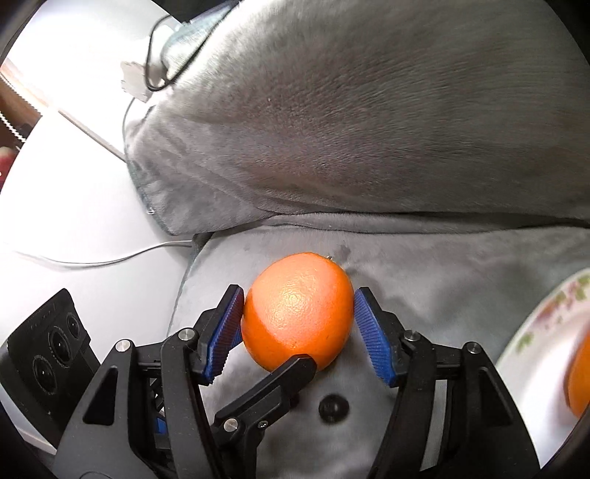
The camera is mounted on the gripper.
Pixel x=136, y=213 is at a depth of 30 centimeters.
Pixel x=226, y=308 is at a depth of 10 centimeters.
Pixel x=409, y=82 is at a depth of 7 centimeters.
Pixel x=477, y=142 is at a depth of 7 centimeters.
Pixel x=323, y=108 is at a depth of 9 centimeters.
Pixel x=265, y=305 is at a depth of 12 centimeters.
